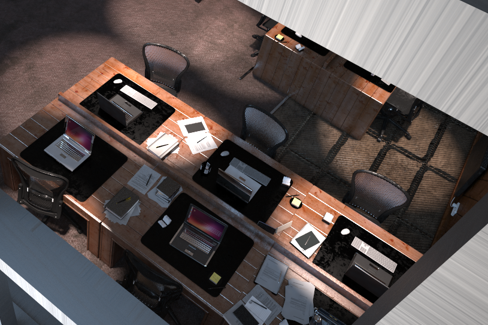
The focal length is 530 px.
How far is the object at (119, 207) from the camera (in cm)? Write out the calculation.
Edges: (109, 219), (137, 194)
True size ≈ 34.6 cm
Size in the image = √((137 - 109)² + (219 - 194)²) = 38 px
Depth = focal length · true size / size in the image = 530 · 34.6 / 38 = 482.6 cm
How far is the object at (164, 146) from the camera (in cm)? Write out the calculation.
Edges: (171, 136), (154, 154)
True size ≈ 26.1 cm
Size in the image = √((171 - 154)² + (154 - 136)²) = 25 px
Depth = focal length · true size / size in the image = 530 · 26.1 / 25 = 553.3 cm
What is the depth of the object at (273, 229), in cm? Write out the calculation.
Edges: (257, 224), (291, 224)
True size ≈ 32.6 cm
Size in the image = 291 - 257 = 34 px
Depth = focal length · true size / size in the image = 530 · 32.6 / 34 = 508.2 cm
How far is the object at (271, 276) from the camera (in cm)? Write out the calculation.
Edges: (278, 260), (265, 287)
True size ≈ 27.3 cm
Size in the image = √((278 - 265)² + (287 - 260)²) = 30 px
Depth = focal length · true size / size in the image = 530 · 27.3 / 30 = 482.3 cm
